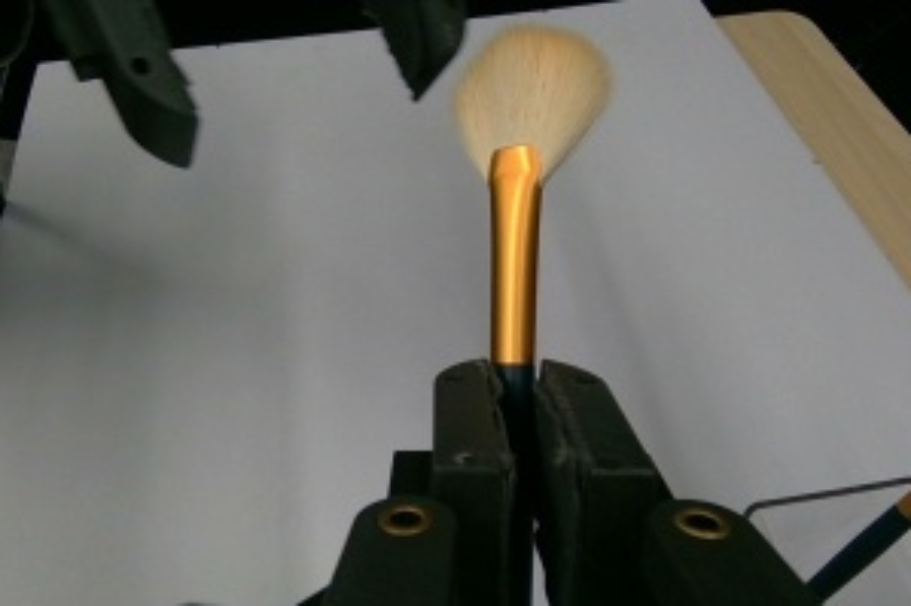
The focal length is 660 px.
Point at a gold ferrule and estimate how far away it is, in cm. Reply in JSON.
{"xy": [516, 165], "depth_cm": 8.8}
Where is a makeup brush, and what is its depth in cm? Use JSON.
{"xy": [534, 80], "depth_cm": 8.8}
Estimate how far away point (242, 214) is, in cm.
39.5
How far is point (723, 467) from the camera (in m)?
0.30
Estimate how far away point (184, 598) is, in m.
0.27
